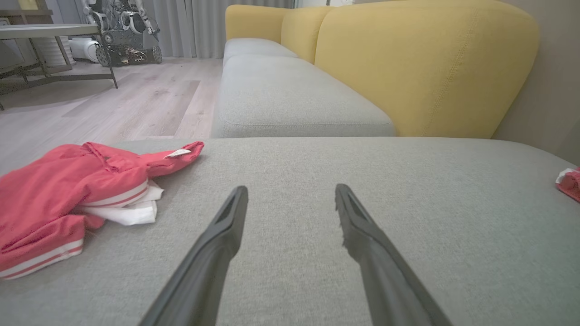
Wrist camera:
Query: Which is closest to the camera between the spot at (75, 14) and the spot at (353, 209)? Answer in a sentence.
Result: The spot at (353, 209) is closer to the camera.
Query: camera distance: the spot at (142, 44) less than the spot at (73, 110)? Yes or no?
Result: No
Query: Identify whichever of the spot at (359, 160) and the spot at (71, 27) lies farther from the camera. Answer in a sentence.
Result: The spot at (71, 27) is the farther one.
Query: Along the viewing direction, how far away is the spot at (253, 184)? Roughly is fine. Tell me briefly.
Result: Roughly 0.3 m.
